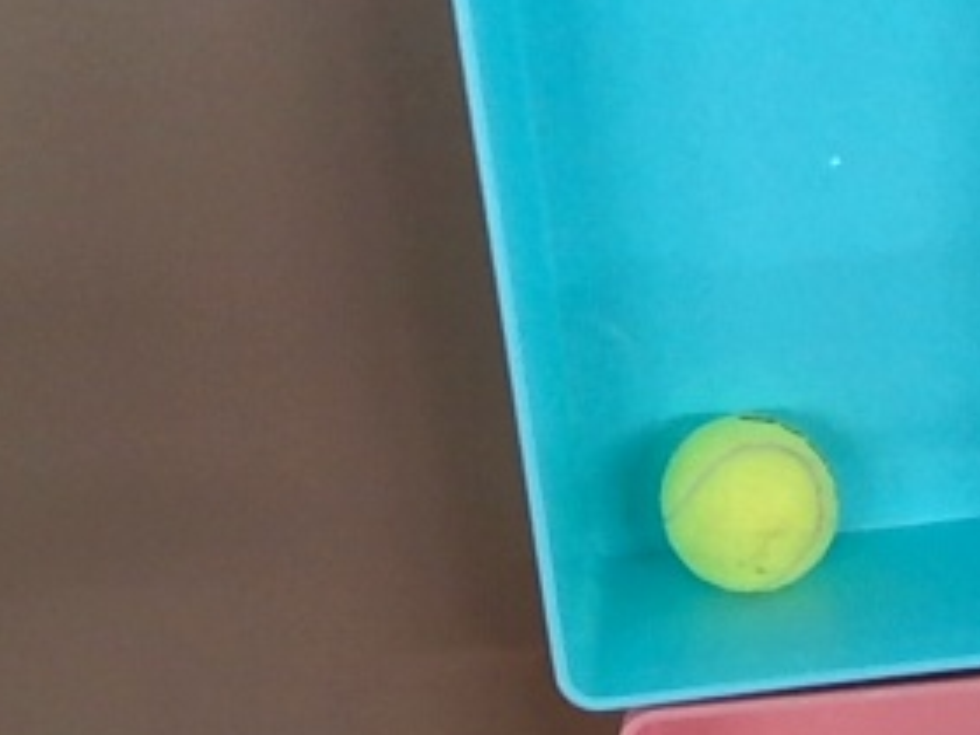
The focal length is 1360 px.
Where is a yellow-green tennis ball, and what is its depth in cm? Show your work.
Location: (747, 491)
Edges: (663, 504), (834, 504)
Size in pixels = 834 - 663 = 171 px
Physical size ~ 6.3 cm
Distance = focal length * physical size / size in pixels = 1360 * 6.3 / 171 = 50.1 cm
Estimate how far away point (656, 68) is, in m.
0.505
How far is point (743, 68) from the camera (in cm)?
50.4
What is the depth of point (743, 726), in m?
0.576
